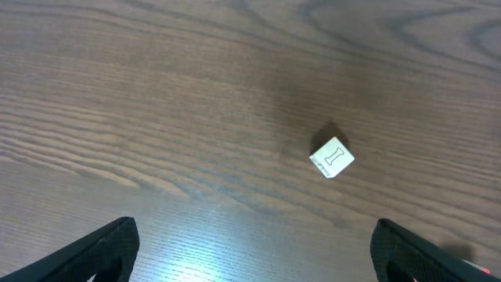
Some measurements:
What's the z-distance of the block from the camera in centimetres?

Somewhere near 25.6 cm.

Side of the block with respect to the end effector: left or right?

From what I can see, right.

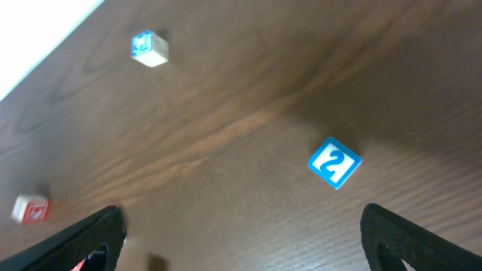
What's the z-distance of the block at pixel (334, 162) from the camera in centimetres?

Somewhere near 18.4 cm.

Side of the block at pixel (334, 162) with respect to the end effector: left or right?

From what I can see, right.

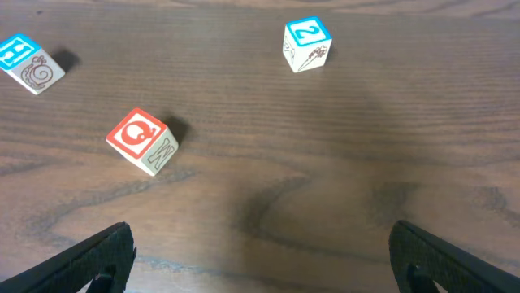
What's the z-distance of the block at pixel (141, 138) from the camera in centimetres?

Somewhere near 17.1 cm.

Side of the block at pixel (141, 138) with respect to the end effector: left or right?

From what I can see, left.

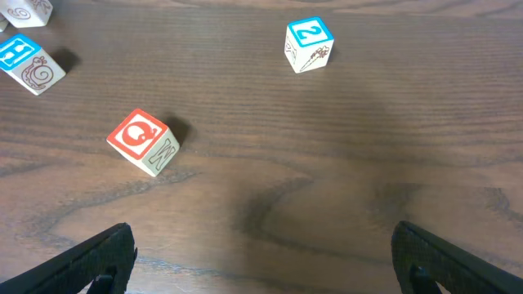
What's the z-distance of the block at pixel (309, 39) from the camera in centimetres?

Somewhere near 20.8 cm.

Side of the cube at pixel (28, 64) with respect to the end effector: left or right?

From what I can see, left.

